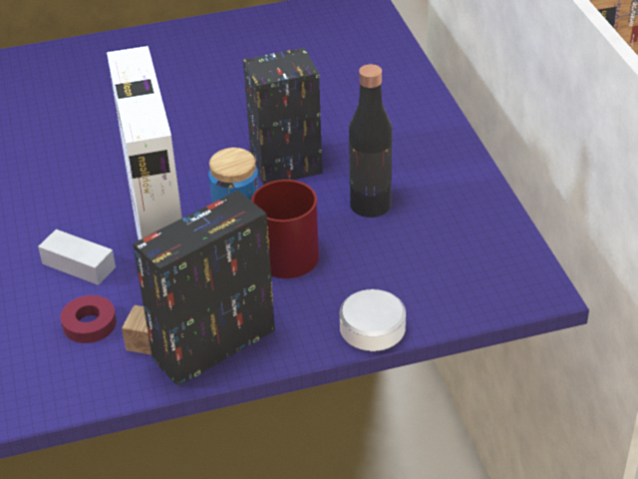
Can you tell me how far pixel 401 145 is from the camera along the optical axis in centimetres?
189.9

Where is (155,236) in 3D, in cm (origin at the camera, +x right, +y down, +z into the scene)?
(-19.3, -0.4, 144.8)

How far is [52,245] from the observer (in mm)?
1693

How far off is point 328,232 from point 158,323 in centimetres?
35.0

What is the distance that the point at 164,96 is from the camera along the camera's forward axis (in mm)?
2016

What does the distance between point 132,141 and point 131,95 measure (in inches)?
3.64

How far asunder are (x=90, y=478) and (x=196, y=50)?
1.004m

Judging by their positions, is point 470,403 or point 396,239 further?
point 470,403

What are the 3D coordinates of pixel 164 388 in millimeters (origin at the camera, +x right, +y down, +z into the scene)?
(-192, 186, 1536)

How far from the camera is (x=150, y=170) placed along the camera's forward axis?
4.745ft

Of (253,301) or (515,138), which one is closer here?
(253,301)

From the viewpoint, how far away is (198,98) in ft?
6.592

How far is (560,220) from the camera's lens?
192.0 centimetres

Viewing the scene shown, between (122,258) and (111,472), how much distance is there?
3.374 feet

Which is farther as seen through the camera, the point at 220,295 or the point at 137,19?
the point at 137,19

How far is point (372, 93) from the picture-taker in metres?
1.648

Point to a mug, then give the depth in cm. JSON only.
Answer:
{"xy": [293, 235], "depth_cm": 163.0}

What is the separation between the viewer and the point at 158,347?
5.030ft
